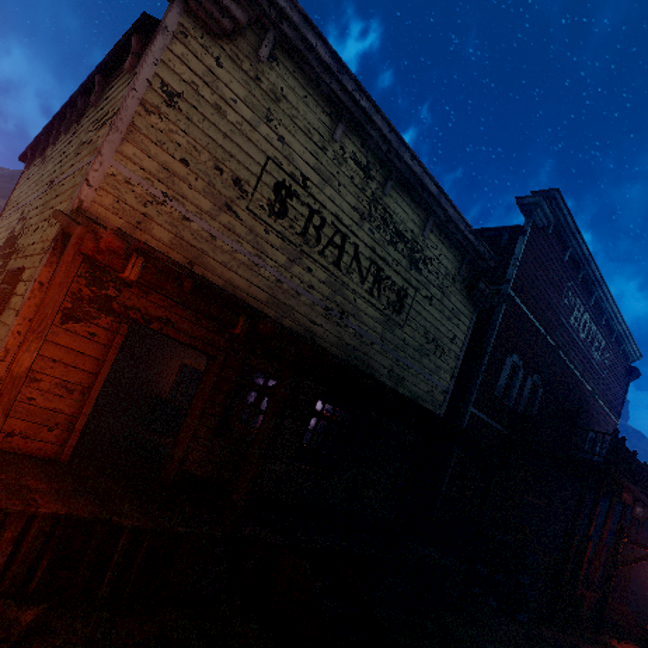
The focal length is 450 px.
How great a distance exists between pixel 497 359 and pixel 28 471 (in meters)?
13.1

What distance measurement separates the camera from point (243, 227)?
7.74 meters

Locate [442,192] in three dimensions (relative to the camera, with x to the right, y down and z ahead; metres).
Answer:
(2.77, -3.02, 10.87)

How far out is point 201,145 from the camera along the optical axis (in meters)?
7.13

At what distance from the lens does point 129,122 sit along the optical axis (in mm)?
6397

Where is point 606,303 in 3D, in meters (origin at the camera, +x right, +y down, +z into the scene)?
(12.60, -0.83, 20.45)

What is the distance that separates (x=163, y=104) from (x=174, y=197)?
126cm

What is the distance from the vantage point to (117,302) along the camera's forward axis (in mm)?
6408

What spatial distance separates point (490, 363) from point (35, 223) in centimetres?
1242

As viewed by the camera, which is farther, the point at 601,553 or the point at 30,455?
the point at 601,553

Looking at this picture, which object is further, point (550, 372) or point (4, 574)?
point (550, 372)

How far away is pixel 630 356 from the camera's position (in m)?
24.4

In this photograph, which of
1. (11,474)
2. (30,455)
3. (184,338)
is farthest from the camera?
(184,338)

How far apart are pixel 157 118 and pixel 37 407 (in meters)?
4.36

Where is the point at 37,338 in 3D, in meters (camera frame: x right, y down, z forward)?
(-2.69, 0.15, 4.16)

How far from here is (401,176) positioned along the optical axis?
1021 cm

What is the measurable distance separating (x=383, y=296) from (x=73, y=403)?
21.8 ft

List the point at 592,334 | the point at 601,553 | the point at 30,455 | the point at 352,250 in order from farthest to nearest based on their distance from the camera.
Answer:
1. the point at 592,334
2. the point at 601,553
3. the point at 352,250
4. the point at 30,455

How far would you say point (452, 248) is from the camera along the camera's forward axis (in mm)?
12000

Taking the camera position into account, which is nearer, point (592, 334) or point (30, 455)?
point (30, 455)

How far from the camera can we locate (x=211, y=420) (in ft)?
24.7

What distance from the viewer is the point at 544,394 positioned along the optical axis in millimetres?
17368

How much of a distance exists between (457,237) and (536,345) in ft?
22.9
